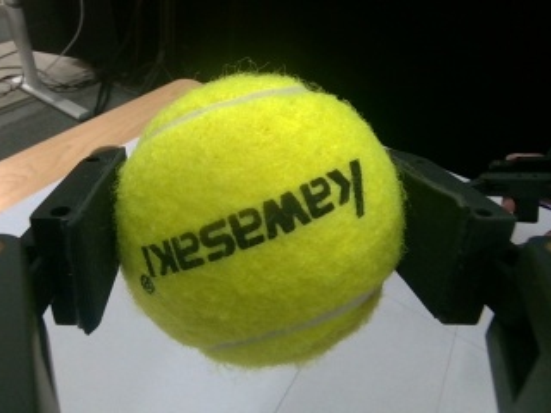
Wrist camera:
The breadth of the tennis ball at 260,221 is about 2.0 inches.
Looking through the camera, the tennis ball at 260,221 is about 2.2 inches away.
